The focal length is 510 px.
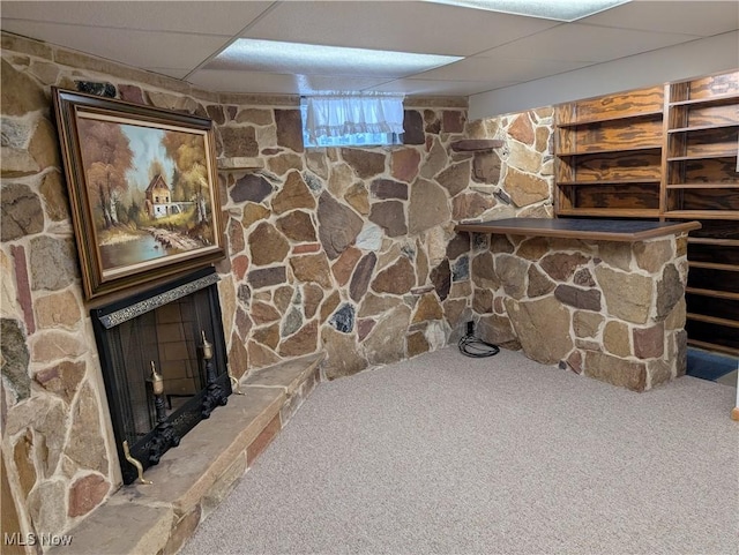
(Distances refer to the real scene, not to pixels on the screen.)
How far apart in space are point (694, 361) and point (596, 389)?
104cm

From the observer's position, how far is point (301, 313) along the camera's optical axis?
10.9 ft

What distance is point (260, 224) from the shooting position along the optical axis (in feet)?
10.2

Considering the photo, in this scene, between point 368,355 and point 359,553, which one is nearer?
point 359,553

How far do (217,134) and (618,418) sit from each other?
2719mm

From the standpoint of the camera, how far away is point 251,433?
246 centimetres

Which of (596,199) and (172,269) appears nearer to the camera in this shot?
(172,269)

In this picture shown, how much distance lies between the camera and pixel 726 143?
11.5 feet

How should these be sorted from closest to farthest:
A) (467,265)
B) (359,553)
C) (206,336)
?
(359,553)
(206,336)
(467,265)

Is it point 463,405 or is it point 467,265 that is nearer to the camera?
point 463,405

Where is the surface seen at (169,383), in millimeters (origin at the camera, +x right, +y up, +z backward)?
(-966, -512, -2461)

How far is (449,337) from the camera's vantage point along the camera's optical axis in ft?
13.3

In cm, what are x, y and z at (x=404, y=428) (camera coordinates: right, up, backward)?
(19, -82, -278)

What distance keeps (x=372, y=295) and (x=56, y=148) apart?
222 cm

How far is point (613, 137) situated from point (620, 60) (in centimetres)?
153

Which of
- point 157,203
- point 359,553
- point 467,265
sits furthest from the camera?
point 467,265

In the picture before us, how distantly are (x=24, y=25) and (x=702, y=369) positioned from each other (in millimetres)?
4068

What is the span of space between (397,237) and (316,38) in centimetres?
189

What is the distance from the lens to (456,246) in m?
3.96

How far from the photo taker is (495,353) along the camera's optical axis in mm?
3826

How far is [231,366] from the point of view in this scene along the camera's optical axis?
113 inches

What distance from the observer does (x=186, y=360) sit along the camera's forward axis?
2582mm

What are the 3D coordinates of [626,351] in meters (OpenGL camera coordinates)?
(1.56, -0.45, -3.10)
